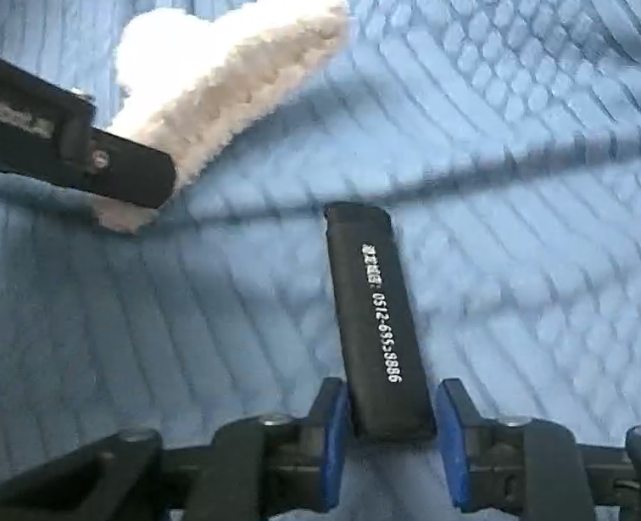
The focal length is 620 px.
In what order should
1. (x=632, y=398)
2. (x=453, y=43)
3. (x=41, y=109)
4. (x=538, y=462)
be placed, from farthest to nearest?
1. (x=453, y=43)
2. (x=632, y=398)
3. (x=41, y=109)
4. (x=538, y=462)

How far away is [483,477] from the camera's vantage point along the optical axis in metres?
0.092

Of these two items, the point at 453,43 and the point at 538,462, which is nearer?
the point at 538,462

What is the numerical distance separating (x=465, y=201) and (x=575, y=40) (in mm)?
106

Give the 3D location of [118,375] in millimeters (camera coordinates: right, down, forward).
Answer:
(-64, 36, 188)

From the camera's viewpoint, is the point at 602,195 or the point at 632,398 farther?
the point at 602,195

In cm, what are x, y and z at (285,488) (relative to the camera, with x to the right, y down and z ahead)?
(-0.6, 3.5, 9.3)

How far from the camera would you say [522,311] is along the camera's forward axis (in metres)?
0.195

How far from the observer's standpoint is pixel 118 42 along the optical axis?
0.263 metres

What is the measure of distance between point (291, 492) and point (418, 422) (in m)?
0.056

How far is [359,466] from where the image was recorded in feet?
0.564

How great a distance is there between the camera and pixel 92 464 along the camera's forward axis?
3.21 inches

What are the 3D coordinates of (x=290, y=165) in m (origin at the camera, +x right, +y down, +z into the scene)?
(-0.011, -0.034, 0.226)

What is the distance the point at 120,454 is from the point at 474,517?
4.52 inches

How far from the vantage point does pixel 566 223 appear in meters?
0.211

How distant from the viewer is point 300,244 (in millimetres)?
210

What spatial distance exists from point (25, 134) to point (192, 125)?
0.231ft

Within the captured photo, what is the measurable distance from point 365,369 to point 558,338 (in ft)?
0.255

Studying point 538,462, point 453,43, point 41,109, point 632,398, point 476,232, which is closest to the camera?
point 538,462

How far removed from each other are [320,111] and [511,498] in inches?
7.04

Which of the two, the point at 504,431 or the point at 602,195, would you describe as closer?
the point at 504,431

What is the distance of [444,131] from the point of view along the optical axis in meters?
0.233

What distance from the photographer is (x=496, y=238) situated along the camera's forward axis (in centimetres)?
20.9
